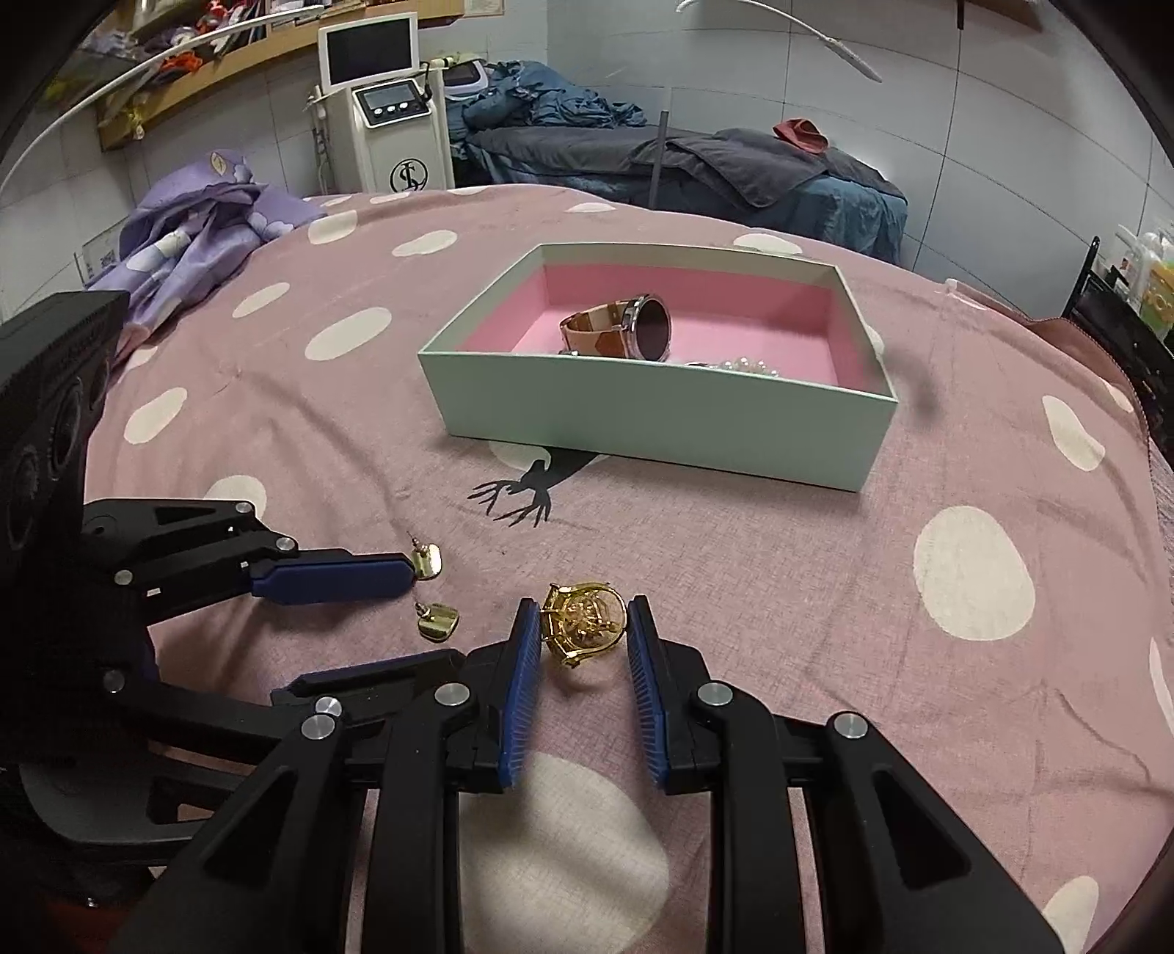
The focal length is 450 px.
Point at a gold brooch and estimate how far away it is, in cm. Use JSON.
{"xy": [585, 621], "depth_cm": 12.5}
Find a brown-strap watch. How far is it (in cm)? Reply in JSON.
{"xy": [633, 326], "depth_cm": 21.5}
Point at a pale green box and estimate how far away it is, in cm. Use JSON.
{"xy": [805, 432], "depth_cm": 15.5}
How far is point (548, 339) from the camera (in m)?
0.272
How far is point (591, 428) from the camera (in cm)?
18.8
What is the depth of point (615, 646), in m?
0.132
